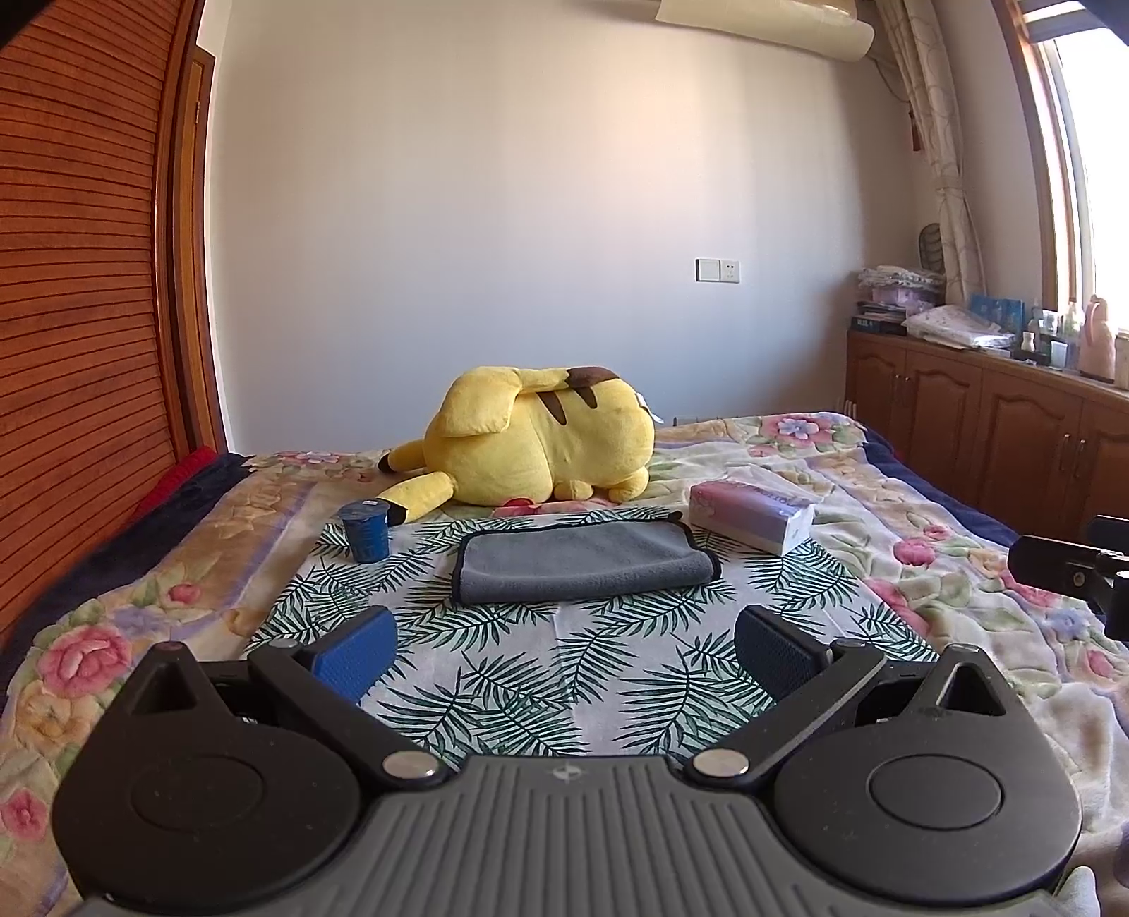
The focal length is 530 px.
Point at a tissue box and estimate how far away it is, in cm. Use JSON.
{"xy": [766, 520], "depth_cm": 63.3}
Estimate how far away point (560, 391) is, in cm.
87.9
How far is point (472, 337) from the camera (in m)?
1.793
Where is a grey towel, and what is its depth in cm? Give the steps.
Position in the image: (621, 555)
Endpoints: (454, 573), (701, 549)
Apparent span = √((701 − 454)² + (573 − 549)²) = 248 px
Real span ≈ 29.6 cm
Distance from the camera = focal length × real span ÷ apparent span = 530 × 29.6 ÷ 248 = 63.3 cm
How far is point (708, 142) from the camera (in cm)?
159.8
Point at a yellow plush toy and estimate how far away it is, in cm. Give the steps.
Position in the image: (535, 434)
Endpoints: (508, 368), (521, 497)
Apparent span = √((521 − 508)² + (497 − 368)²) = 130 px
Real span ≈ 21.8 cm
Distance from the camera = focal length × real span ÷ apparent span = 530 × 21.8 ÷ 130 = 88.9 cm
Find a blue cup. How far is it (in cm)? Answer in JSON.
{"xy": [362, 517], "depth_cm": 61.7}
